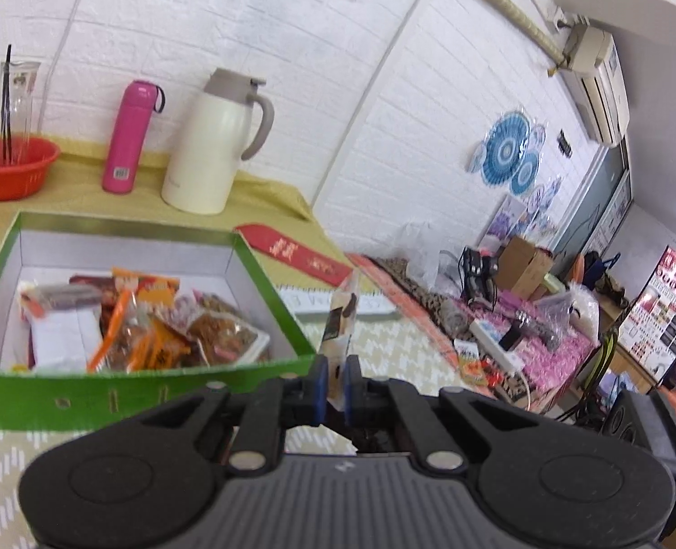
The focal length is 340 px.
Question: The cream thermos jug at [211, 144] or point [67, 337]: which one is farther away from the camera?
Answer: the cream thermos jug at [211, 144]

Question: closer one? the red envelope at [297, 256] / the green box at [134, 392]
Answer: the green box

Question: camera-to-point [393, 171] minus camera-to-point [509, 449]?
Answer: approx. 83.7 cm

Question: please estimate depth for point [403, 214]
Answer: approx. 101.8 cm

